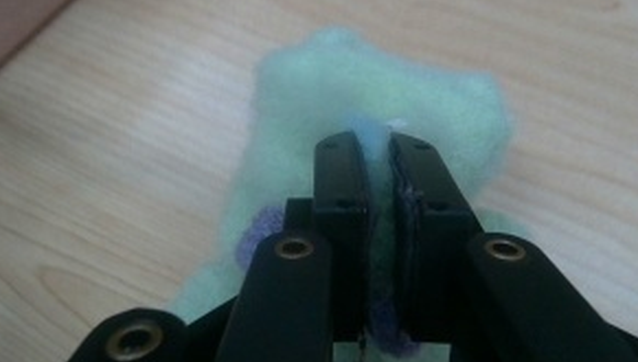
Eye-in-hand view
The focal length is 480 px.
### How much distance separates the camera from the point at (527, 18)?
8.6 in

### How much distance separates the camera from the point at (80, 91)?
7.9 in

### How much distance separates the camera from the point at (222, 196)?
7.2 in

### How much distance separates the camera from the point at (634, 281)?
6.6 in

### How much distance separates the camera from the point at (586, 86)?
7.9 in

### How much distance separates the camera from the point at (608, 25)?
8.5 in

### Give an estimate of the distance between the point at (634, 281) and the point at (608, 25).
4.8 in

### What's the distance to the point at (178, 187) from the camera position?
7.2 in

